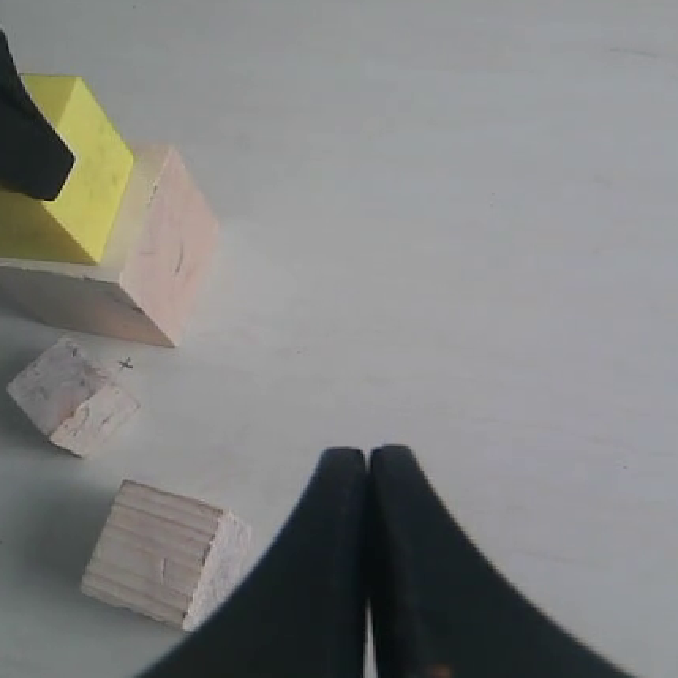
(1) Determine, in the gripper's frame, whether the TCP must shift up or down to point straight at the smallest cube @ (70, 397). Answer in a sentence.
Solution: In the tool frame, the vertical direction toward the smallest cube @ (70, 397) is down.
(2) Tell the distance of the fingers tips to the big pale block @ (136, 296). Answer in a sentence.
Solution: The big pale block @ (136, 296) is 27.9 cm away.
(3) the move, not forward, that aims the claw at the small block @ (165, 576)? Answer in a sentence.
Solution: That's 8.0 cm to the left and 15.4 cm down.
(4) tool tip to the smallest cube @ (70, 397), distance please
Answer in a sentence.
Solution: It measures 29.6 cm.
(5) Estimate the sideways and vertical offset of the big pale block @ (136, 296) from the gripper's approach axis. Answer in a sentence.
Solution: In the end effector's frame, pointing the fingers straight at the big pale block @ (136, 296) calls for a shift of 10.5 cm to the left and 6.1 cm down.
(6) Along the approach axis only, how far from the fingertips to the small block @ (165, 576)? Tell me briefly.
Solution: 16.6 cm.
